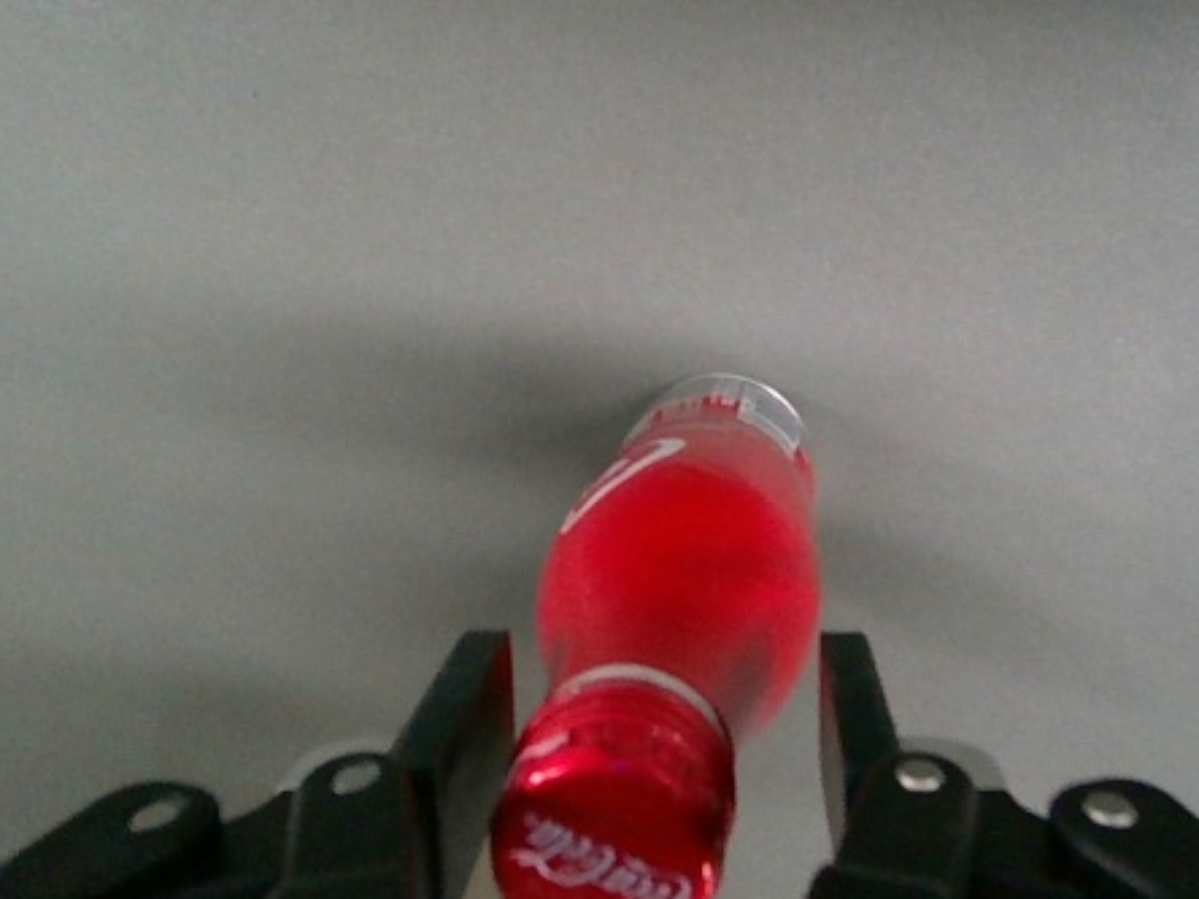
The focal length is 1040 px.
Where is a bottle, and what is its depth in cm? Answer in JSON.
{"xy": [681, 584], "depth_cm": 14.7}
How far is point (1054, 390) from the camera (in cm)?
27.7
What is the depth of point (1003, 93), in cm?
26.9
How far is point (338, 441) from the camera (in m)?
0.29
